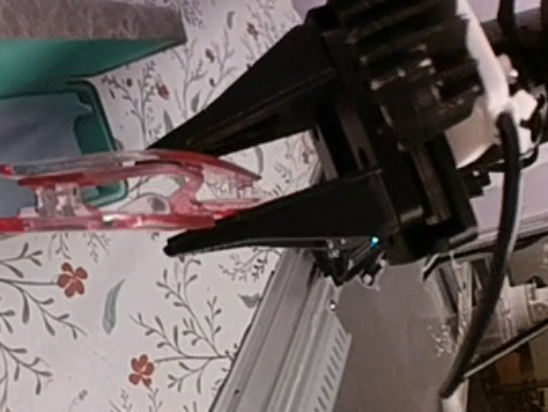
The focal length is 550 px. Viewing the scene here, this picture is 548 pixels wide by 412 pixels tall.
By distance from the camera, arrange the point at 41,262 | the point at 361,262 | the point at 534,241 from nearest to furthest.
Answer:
the point at 41,262, the point at 361,262, the point at 534,241

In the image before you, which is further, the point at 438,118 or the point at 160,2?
the point at 160,2

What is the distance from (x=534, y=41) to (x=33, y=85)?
210 mm

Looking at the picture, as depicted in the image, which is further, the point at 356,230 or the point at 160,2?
the point at 160,2

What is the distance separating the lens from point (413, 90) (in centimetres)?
10.3

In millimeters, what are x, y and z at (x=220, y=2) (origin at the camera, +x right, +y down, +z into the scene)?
(-43, -177, 460)

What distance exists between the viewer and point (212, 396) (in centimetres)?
31.8

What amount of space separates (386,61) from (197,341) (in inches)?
9.89

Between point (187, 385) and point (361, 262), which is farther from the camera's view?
point (361, 262)

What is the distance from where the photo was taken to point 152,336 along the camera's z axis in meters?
0.29

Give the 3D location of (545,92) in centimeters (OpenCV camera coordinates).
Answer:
(10.6, -4.2, 19.6)

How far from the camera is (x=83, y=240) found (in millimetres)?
263

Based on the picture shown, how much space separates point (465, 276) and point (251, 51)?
75.9 centimetres

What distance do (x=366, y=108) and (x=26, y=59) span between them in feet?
0.40

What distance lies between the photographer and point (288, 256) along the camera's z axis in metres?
0.44

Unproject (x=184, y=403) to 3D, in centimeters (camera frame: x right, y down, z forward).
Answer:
(-4.8, 11.1, 29.6)

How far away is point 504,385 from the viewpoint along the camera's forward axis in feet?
14.24

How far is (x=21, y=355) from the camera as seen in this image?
0.21 metres

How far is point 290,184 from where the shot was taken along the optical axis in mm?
481

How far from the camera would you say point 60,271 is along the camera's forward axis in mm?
246

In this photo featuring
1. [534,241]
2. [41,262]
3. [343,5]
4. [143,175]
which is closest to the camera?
[343,5]

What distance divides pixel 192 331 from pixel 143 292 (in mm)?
45
